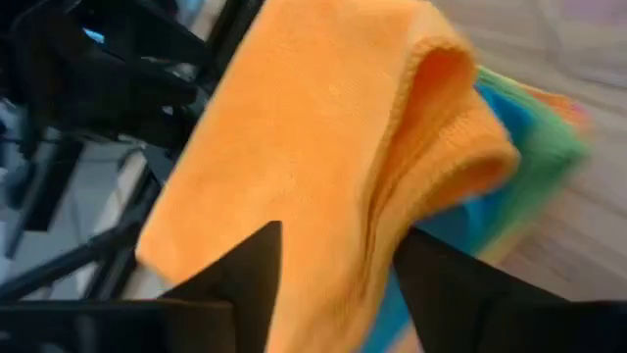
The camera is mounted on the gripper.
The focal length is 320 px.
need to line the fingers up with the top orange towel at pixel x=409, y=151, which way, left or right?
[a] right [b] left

a

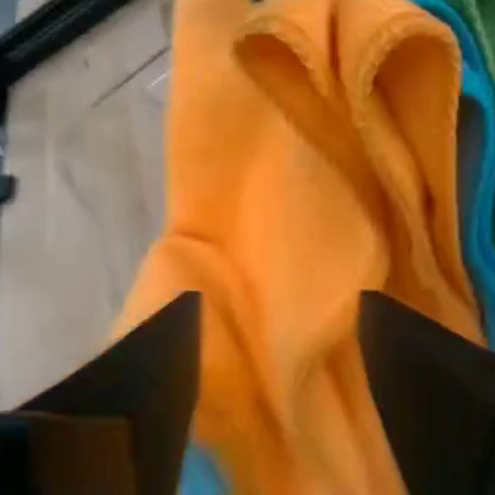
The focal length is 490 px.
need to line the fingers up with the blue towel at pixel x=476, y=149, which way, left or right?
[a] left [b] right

b

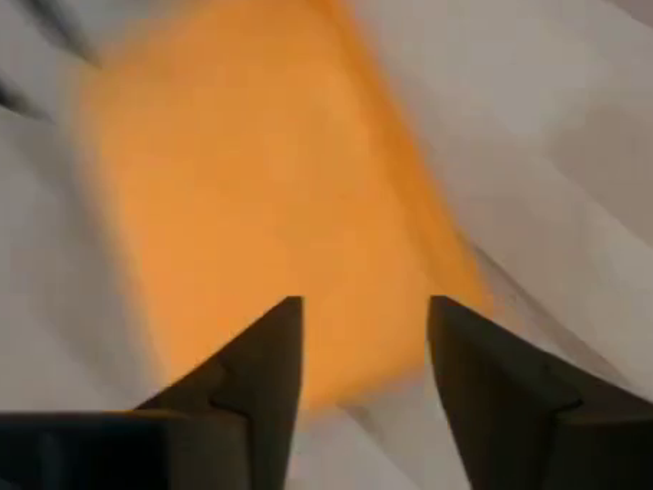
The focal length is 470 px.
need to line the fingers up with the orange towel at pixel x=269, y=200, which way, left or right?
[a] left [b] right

a

